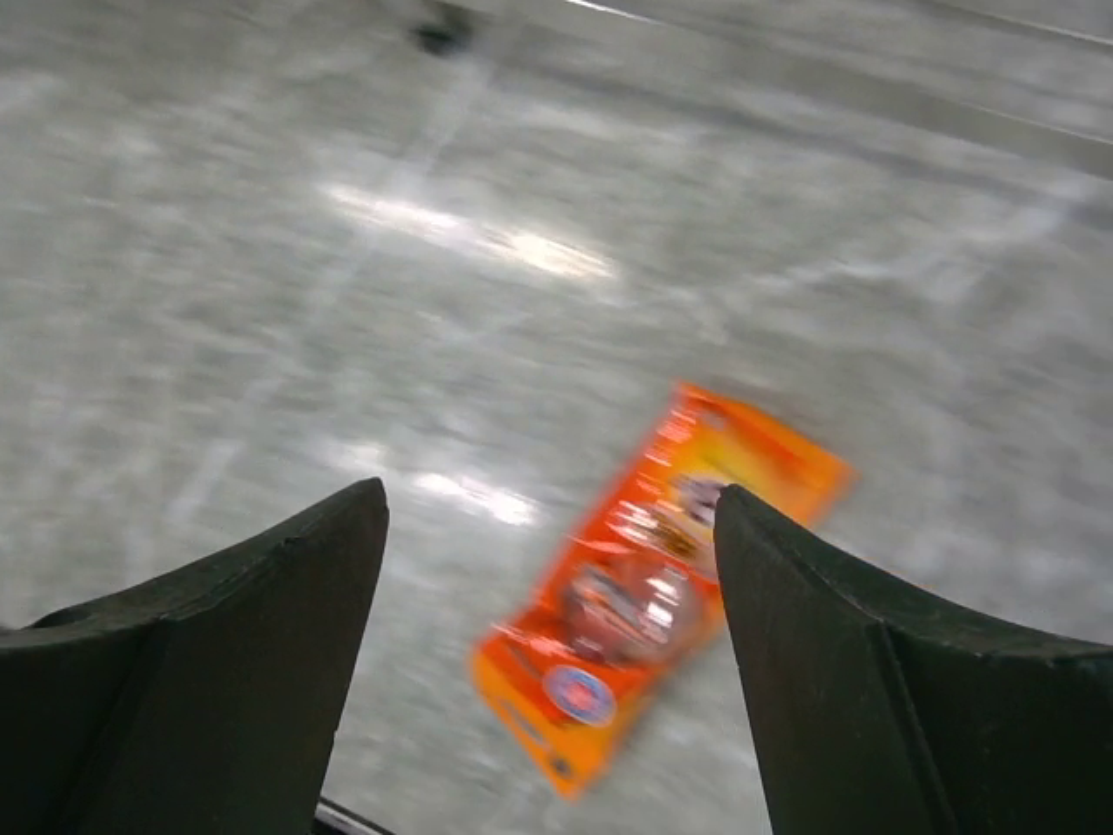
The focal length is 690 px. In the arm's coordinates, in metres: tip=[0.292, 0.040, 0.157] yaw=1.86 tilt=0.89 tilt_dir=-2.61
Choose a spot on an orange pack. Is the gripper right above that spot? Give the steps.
Orange pack: at (628, 601)
Spot straight below the gripper: (654, 453)
Error right in the image ≈ -0.010 m
Error up in the image ≈ -0.060 m
Image right, in the arm's axes = (cos(yaw), sin(yaw)) = (cos(1.86), sin(1.86)) = (-0.285, 0.958)
Image up, in the arm's axes = (-sin(yaw), cos(yaw)) = (-0.958, -0.285)
Move = error right × image right + error up × image up = -0.010 × (-0.285, 0.958) + (-0.060) × (-0.958, -0.285) = (0.060, 0.008) m
New position = tip + move = (0.292, 0.040) + (0.060, 0.008) = (0.352, 0.048) m
Distance to move = √(0.060² + 0.008²) = 0.061 m
Lined up (within 0.02 m)? 0.061 ≥ 0.02, so no
